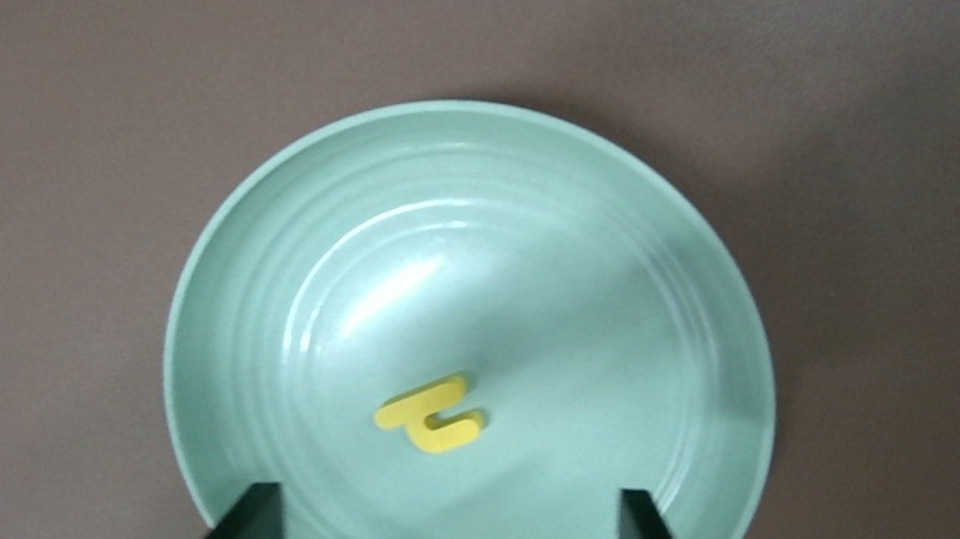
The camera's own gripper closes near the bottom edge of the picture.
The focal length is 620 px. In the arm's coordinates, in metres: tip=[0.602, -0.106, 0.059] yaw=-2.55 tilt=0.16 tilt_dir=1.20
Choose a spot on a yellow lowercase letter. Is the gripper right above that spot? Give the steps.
Yellow lowercase letter: at (432, 413)
Going straight down, the gripper lands at: (484, 432)
Offset right in the picture ≈ -0.018 m
Offset up in the picture ≈ 0.009 m
Picture right, in the arm's axes = (cos(yaw), sin(yaw)) = (cos(-2.55), sin(-2.55)) = (-0.830, -0.558)
Picture up, in the arm's axes = (-sin(yaw), cos(yaw)) = (0.558, -0.830)
Move = offset right × picture right + offset up × picture up = -0.018 × (-0.830, -0.558) + 0.009 × (0.558, -0.830) = (0.020, 0.003) m
Goal = tip + move = (0.602, -0.106) + (0.020, 0.003) = (0.622, -0.103) m
Length of the move = √(0.020² + 0.003²) = 0.02022 m
Lined up (within 0.02 m)? 0.02022 ≥ 0.02, so no
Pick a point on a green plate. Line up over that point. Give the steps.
Green plate: at (679, 251)
Going straight down, the gripper lands at: (484, 432)
Offset right in the picture ≈ 0.063 m
Offset up in the picture ≈ 0.067 m
Picture right, in the arm's axes = (cos(yaw), sin(yaw)) = (cos(-2.55), sin(-2.55)) = (-0.830, -0.558)
Picture up, in the arm's axes = (-sin(yaw), cos(yaw)) = (0.558, -0.830)
Move = offset right × picture right + offset up × picture up = 0.063 × (-0.830, -0.558) + 0.067 × (0.558, -0.830) = (-0.015, -0.091) m
Goal = tip + move = (0.602, -0.106) + (-0.015, -0.091) = (0.587, -0.197) m
Length of the move = √((-0.015)² + (-0.091)²) = 0.092 m
Lined up before the move (within 0.02 m)? 0.092 ≥ 0.02, so no
